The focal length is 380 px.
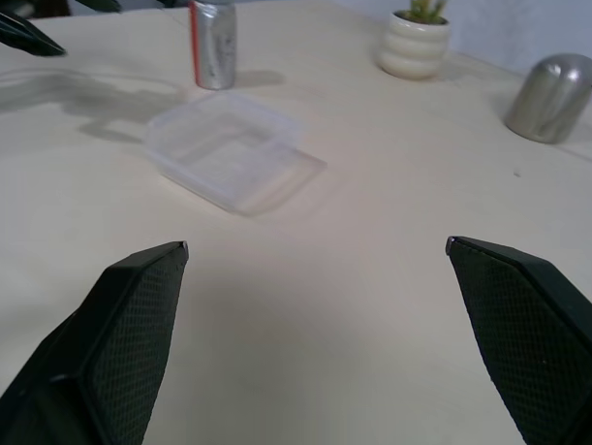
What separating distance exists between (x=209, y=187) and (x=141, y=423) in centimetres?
26.4

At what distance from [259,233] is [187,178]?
8.7cm

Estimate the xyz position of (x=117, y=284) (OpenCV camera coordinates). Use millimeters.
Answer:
(-33, 11, 69)

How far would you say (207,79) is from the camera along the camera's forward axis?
46.0 cm

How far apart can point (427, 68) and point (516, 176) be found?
0.247 metres

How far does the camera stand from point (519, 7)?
0.605 metres

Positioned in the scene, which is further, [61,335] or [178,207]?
[178,207]

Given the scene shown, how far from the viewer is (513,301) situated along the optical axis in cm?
7.5

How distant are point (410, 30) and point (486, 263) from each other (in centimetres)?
53.8

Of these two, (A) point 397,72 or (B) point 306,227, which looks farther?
(A) point 397,72

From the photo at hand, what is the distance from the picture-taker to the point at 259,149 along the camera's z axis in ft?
1.249

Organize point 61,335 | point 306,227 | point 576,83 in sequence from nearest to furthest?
point 61,335
point 306,227
point 576,83

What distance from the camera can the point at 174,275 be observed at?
9.2 centimetres

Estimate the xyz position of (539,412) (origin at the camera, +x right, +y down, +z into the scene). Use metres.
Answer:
(0.043, 0.034, 0.068)

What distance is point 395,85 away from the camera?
1.784 feet

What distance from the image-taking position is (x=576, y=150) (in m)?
0.446

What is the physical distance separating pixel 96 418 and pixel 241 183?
290mm

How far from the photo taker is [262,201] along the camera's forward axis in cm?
32.4

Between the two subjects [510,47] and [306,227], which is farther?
[510,47]

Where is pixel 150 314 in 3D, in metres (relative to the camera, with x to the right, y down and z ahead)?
(-0.029, 0.018, 0.075)

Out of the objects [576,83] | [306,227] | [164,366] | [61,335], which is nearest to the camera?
[61,335]

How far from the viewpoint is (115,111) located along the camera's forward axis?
409 millimetres

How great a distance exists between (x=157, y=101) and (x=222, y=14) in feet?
0.404
